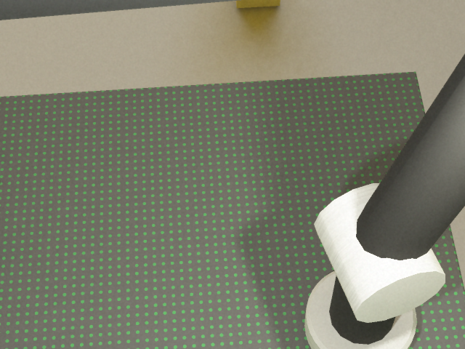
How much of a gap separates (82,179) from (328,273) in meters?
0.305

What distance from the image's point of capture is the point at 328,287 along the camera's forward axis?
37.19 inches

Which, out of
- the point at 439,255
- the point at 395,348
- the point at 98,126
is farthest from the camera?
the point at 98,126

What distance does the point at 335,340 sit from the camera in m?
0.914

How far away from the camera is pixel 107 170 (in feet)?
3.497

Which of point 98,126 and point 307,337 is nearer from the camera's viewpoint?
point 307,337

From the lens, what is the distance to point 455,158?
2.166 ft

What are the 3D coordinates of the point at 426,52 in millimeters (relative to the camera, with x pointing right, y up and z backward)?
(460, 289, -2159)

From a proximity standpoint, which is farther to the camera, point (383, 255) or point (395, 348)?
point (395, 348)

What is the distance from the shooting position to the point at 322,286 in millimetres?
946

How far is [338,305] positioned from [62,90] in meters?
1.370

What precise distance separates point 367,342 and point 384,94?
346 millimetres

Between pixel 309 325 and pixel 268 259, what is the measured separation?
0.105 metres

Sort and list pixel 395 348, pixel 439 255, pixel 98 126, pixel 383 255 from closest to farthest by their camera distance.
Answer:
pixel 383 255 < pixel 395 348 < pixel 439 255 < pixel 98 126

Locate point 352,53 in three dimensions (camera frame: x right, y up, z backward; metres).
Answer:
(0.286, 0.287, -2.160)

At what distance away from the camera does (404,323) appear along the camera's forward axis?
92.2 centimetres

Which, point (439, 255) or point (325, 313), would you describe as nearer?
point (325, 313)

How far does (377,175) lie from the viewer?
1058 mm

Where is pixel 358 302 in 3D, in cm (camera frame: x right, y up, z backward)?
(10.7, -10.9, -77.3)

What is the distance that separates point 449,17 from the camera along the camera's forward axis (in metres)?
2.217

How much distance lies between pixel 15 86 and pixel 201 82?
1.422ft

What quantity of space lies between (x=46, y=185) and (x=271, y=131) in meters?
0.273

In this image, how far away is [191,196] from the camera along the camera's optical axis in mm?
1046
